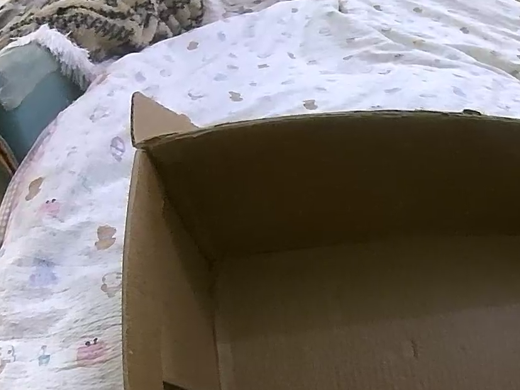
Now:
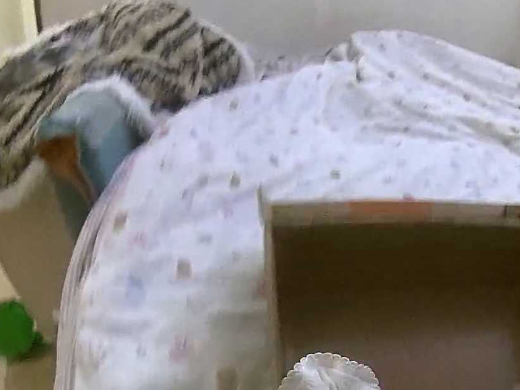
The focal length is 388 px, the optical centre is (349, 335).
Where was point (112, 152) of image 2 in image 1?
[39, 111]
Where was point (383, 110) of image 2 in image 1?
[370, 38]
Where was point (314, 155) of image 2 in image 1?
[286, 88]
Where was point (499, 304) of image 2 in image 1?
out of view
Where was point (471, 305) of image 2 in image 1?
[501, 262]
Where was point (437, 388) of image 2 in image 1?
out of view
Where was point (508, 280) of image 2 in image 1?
out of view
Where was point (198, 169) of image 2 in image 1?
hidden
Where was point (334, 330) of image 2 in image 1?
[292, 310]
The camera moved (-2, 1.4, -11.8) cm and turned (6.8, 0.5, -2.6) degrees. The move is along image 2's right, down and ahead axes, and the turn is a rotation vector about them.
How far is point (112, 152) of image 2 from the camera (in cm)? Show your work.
Match in image 1: (39, 111)
Lens distortion: too large to triangulate
Depth by eye ≈ 43.0 cm
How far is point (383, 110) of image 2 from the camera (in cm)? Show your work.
Match in image 1: (370, 38)
Lens distortion: too large to triangulate
Depth by eye ≈ 76.2 cm
